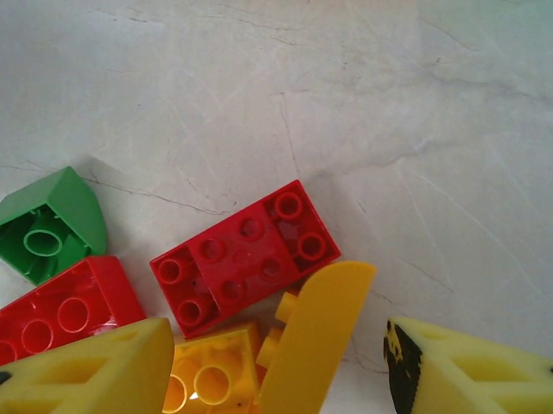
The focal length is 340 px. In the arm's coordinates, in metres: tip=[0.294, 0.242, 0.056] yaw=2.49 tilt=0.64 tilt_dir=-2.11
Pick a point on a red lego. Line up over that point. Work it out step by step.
Red lego: pixel (275, 241)
Going straight down, the gripper lands at: (281, 327)
Error right in the image ≈ -0.003 m
Error up in the image ≈ 0.028 m
Image right, in the arm's axes = (cos(yaw), sin(yaw)) = (cos(2.49), sin(2.49)) = (-0.795, 0.606)
Image up, in the arm's axes = (-sin(yaw), cos(yaw)) = (-0.606, -0.795)
Move = error right · image right + error up · image up = -0.003 · (-0.795, 0.606) + 0.028 · (-0.606, -0.795) = (-0.015, -0.024) m
Goal = tip + move = (0.294, 0.242) + (-0.015, -0.024) = (0.279, 0.218) m
Length of the move = √((-0.015)² + (-0.024)²) = 0.028 m
Lined up before moving (within 0.02 m)? 0.028 ≥ 0.02, so no
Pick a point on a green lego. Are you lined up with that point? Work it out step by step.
Green lego: pixel (53, 226)
Going straight down, the gripper lands at: (281, 327)
Error right in the image ≈ -0.089 m
Error up in the image ≈ 0.035 m
Image right, in the arm's axes = (cos(yaw), sin(yaw)) = (cos(2.49), sin(2.49)) = (-0.795, 0.606)
Image up, in the arm's axes = (-sin(yaw), cos(yaw)) = (-0.606, -0.795)
Move = error right · image right + error up · image up = -0.089 · (-0.795, 0.606) + 0.035 · (-0.606, -0.795) = (0.050, -0.082) m
Goal = tip + move = (0.294, 0.242) + (0.050, -0.082) = (0.344, 0.160) m
Length of the move = √(0.050² + (-0.082)²) = 0.096 m
Lined up (within 0.02 m)? 0.096 ≥ 0.02, so no
